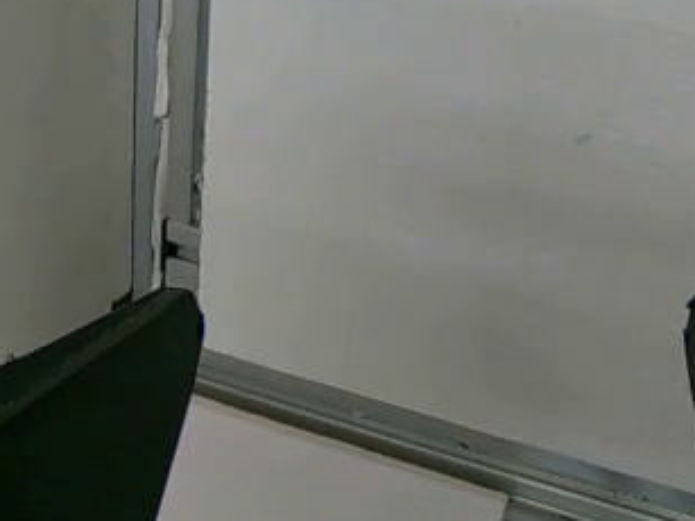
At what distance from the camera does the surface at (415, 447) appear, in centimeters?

roughly 39.2 cm

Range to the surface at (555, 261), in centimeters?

roughly 33.3 cm

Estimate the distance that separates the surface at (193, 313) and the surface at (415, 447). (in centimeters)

roughly 25.1 cm

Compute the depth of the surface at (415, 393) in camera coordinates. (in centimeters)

roughly 38.1 cm

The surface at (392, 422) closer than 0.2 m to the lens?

no

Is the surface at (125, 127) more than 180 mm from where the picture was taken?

yes

